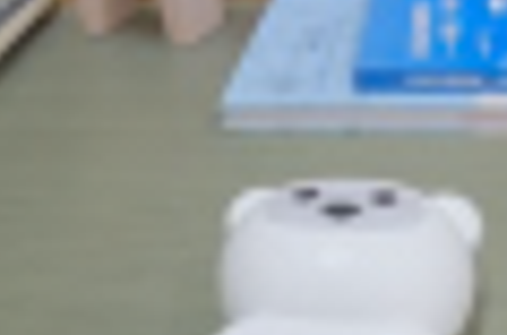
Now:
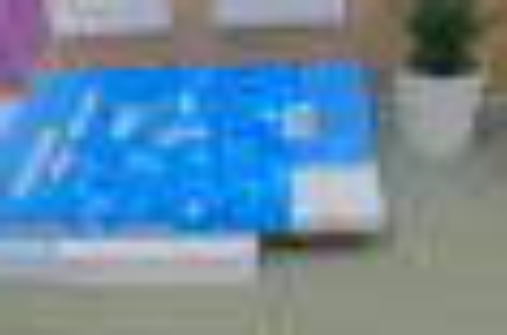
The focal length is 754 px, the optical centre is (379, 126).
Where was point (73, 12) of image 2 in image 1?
out of view
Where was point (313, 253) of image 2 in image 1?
out of view
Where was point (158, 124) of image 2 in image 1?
out of view
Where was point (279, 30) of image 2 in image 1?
out of view
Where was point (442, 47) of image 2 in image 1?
out of view
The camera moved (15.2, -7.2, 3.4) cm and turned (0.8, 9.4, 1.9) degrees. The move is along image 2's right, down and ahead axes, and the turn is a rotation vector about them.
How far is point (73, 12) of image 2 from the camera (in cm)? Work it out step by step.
Match in image 1: out of view, so can't triangulate
Depth by eye ≈ 47.7 cm
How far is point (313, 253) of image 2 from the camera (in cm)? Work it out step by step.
Match in image 1: out of view, so can't triangulate
Depth by eye ≈ 39.6 cm
